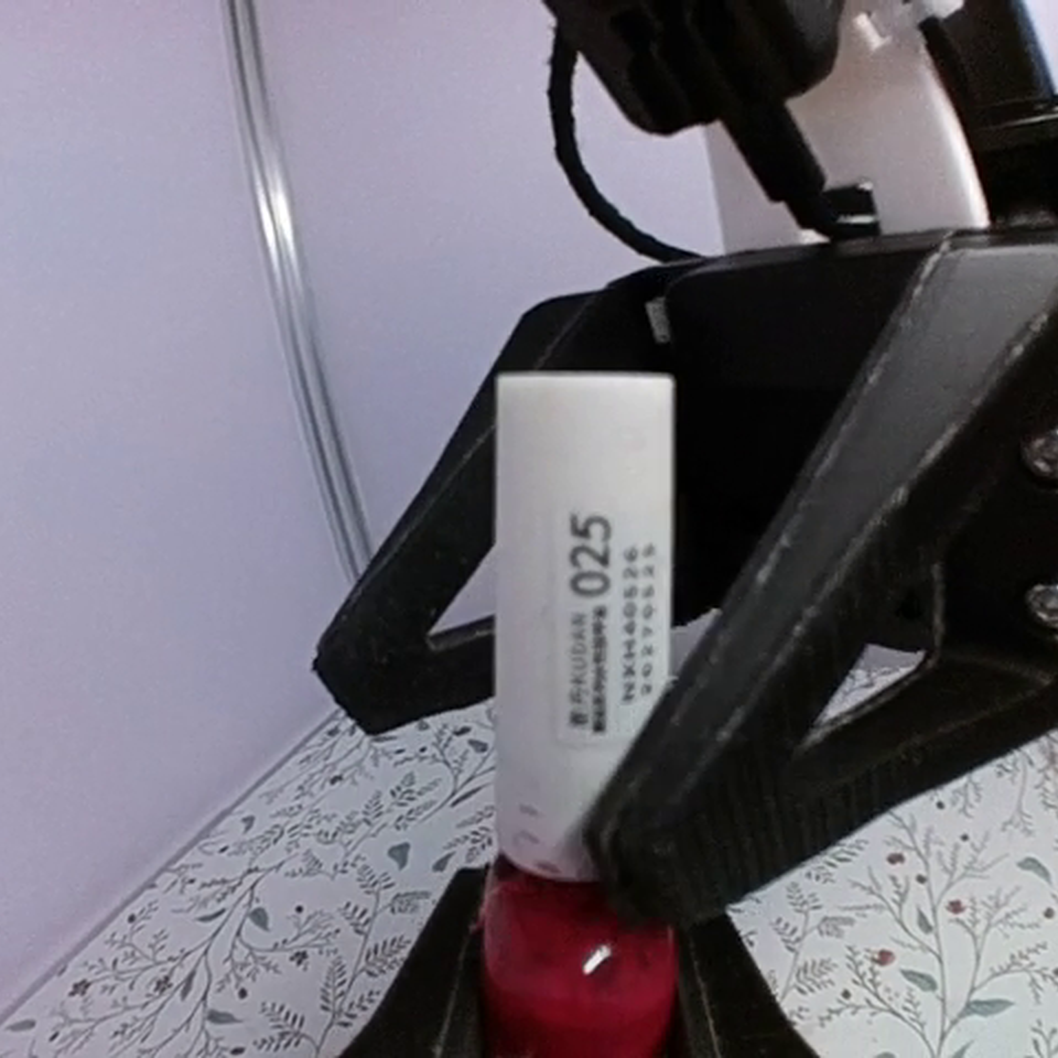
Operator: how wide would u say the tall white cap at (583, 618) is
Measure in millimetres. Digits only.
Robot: 15
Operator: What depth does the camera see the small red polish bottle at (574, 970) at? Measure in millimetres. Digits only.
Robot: 60
